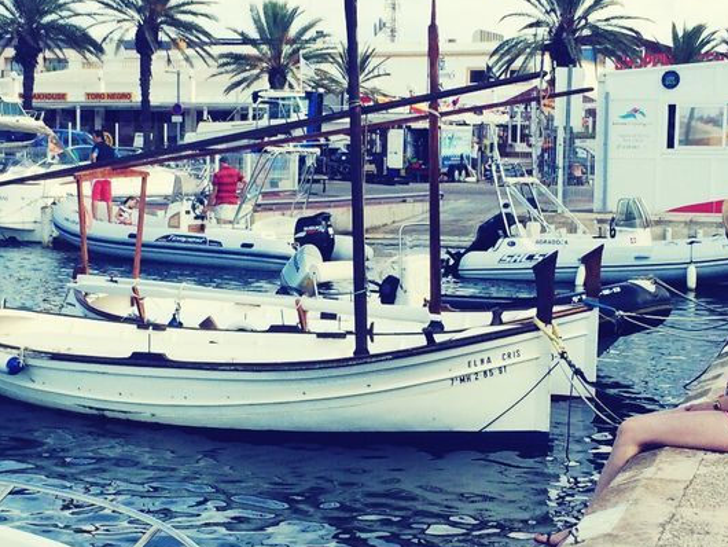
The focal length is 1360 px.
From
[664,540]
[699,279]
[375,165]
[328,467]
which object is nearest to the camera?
[664,540]

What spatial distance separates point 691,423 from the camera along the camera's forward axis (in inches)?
313

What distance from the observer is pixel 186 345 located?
17.5 meters

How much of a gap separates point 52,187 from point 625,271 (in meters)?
24.9

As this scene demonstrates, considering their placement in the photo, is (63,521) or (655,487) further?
(63,521)

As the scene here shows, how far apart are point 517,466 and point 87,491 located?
452 centimetres

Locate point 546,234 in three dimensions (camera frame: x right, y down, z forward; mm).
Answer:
(3807, -804, 28774)

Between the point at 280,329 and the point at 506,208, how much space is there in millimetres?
13196

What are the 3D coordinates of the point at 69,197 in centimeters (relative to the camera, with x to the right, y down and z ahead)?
(-953, -245, 4409)

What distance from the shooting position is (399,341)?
16.9 meters

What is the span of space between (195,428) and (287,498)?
2663mm

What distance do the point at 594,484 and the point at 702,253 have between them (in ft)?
48.1

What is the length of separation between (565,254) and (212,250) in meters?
8.94

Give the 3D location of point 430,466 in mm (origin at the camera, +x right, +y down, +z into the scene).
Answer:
(705, 2048, 14371)

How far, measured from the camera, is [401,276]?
21183 mm

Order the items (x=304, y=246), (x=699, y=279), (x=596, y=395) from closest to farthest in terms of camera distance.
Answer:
1. (x=596, y=395)
2. (x=304, y=246)
3. (x=699, y=279)

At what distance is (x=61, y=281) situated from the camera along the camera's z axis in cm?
3427

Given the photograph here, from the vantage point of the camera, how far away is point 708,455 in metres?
8.62

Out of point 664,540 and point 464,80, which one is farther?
point 464,80

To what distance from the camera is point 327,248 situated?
26647 mm

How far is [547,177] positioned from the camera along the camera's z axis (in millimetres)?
55611

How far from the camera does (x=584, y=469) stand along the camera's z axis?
1452 centimetres

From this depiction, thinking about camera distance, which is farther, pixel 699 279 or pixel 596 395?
pixel 699 279
